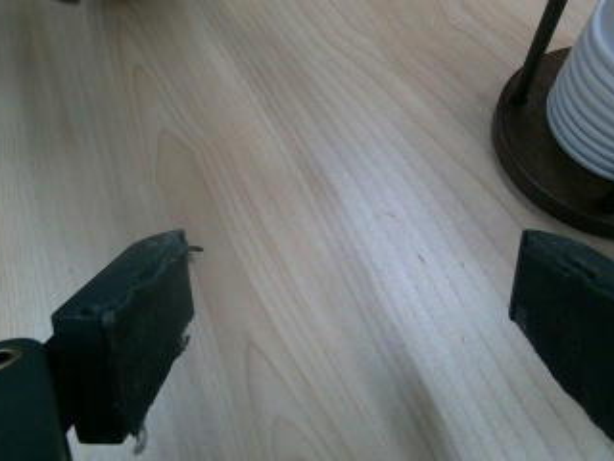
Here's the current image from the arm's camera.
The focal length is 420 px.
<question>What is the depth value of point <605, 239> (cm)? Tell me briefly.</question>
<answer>It's roughly 17.3 centimeters from the lens.</answer>
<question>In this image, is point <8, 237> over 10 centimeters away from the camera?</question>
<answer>yes</answer>
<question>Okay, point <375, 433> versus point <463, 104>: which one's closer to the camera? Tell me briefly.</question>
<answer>It's point <375, 433>.</answer>
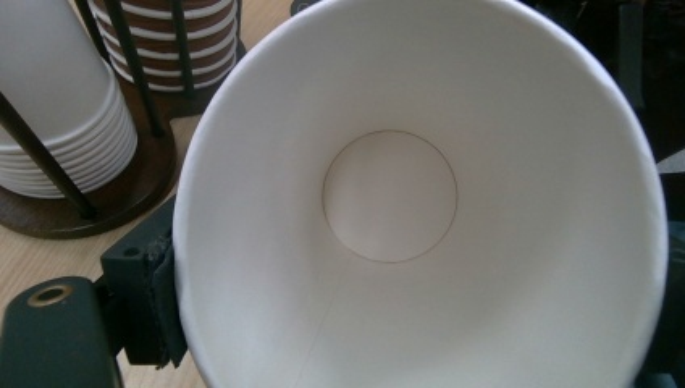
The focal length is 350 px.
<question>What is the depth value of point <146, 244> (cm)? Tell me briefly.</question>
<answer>It's roughly 6.4 centimeters from the lens.</answer>
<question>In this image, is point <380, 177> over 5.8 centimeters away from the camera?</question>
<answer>yes</answer>
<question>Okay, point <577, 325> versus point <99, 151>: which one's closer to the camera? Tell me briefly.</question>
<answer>It's point <577, 325>.</answer>
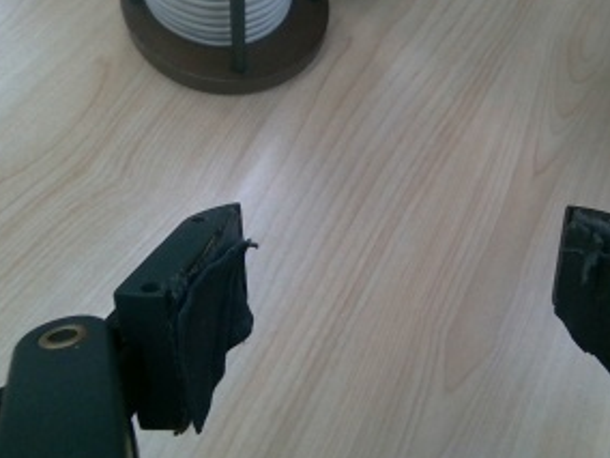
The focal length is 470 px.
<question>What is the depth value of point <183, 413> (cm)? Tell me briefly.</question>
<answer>It's roughly 7.3 centimeters from the lens.</answer>
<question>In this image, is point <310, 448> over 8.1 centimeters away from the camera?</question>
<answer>yes</answer>
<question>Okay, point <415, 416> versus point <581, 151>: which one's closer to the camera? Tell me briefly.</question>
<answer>It's point <415, 416>.</answer>
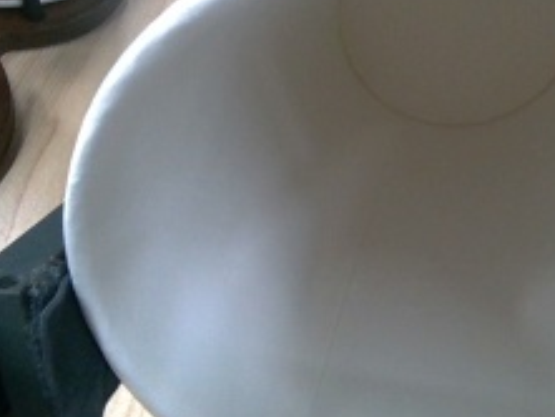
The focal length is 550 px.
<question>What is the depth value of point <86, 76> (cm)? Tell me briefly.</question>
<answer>It's roughly 24.8 centimeters from the lens.</answer>
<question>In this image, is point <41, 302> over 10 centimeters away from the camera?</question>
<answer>no</answer>
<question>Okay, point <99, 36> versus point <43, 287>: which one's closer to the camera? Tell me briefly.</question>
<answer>It's point <43, 287>.</answer>
